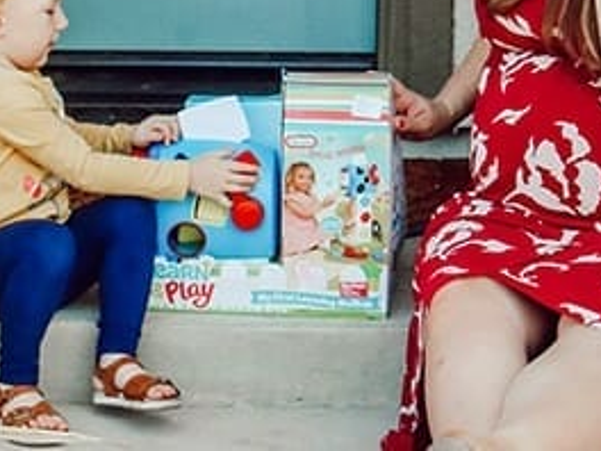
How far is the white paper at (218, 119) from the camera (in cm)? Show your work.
Opposite edges: (178, 120), (248, 120)
Actual size ~ 11.4 cm
Size in the image = 248 - 178 = 70 px
Focal length ~ 1870 px
Depth = focal length * actual size / size in the image = 1870 * 11.4 / 70 = 304.5 cm
